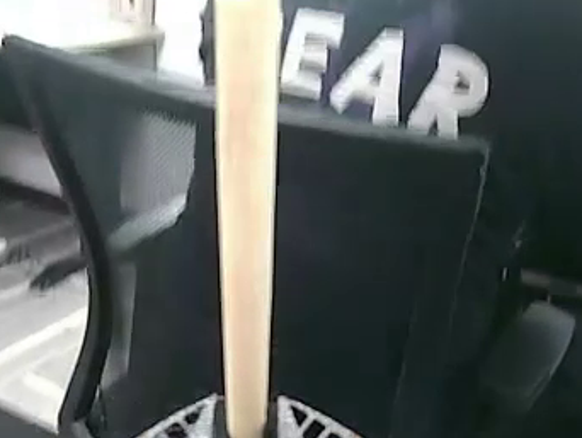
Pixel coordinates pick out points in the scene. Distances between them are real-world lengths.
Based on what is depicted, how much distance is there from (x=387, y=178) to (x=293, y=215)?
0.278 feet

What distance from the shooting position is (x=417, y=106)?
65.5cm

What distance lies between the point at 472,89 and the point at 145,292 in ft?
1.137

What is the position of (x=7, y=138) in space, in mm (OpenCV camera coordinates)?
(-776, -217, 2154)

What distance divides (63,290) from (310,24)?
1415 millimetres

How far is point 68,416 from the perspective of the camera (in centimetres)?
80.5

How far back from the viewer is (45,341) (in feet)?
5.613

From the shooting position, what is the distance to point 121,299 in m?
0.751

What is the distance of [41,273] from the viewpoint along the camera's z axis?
6.489ft

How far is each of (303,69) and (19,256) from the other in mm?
1561

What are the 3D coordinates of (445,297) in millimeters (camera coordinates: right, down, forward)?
(120, 61, 597)

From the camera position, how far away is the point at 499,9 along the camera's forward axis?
64.2 centimetres

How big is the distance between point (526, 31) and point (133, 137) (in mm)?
331

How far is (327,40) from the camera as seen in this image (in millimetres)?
671

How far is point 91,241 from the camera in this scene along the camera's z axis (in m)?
0.730

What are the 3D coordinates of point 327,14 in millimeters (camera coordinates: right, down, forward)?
(31, -172, 671)

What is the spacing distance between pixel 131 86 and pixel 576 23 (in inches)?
14.36

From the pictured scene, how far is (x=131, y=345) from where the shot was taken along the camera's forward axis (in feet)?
2.455
